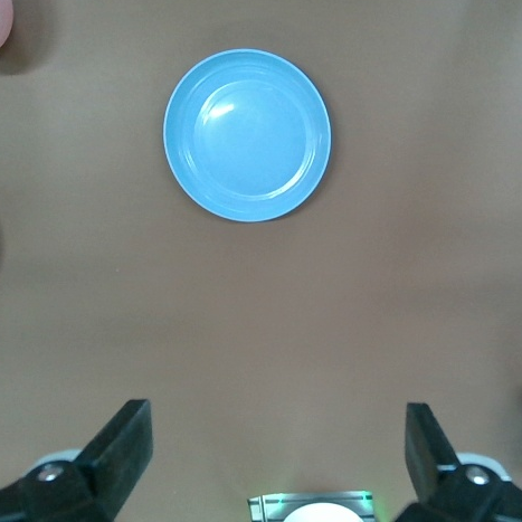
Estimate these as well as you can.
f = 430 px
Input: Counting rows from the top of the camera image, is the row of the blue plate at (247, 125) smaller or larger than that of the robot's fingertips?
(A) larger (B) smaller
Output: B
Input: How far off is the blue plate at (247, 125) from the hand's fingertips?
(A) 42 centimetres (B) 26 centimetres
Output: A
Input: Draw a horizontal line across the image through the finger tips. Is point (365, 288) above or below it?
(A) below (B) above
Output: B
